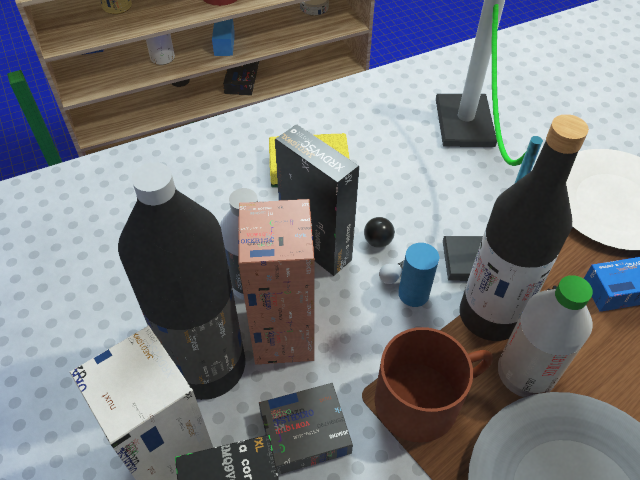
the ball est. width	3.8 cm.
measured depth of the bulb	77.9 cm.
